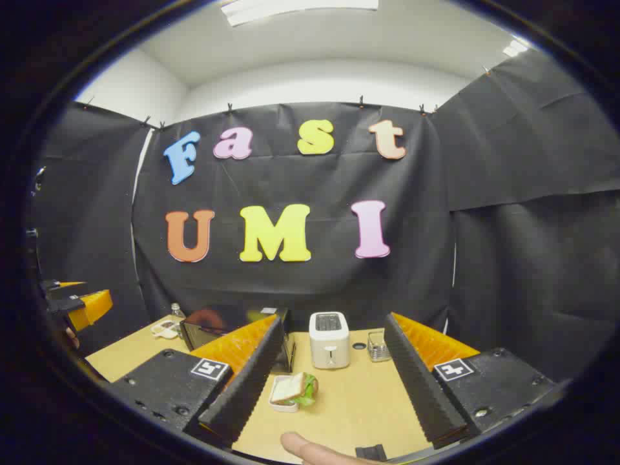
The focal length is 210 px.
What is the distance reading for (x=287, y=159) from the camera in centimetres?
104.2

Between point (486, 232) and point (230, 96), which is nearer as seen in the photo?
point (486, 232)

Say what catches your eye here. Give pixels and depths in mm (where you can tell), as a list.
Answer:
- wire basket (378, 347)
- toaster (329, 347): 532 mm
- sandwich (294, 391)

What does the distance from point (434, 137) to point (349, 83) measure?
76.1 cm

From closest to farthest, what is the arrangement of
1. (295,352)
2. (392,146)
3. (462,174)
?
(295,352) → (462,174) → (392,146)

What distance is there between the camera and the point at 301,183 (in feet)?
3.381

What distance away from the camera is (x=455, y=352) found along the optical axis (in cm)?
7.1

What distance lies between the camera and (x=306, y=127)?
105.3 centimetres

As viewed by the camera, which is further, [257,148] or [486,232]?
[257,148]

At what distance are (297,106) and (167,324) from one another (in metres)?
1.553

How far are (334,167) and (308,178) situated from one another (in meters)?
0.153

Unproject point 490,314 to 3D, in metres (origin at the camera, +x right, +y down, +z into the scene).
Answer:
(0.769, 0.401, 0.571)

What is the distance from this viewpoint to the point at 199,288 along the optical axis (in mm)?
970

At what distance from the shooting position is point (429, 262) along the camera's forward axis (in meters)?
0.935

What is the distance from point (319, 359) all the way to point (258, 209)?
0.809 metres

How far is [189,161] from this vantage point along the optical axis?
1013 mm

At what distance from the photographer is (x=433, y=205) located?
0.963 meters

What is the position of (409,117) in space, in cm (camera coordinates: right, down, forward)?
(60.6, -83.7, 102.1)
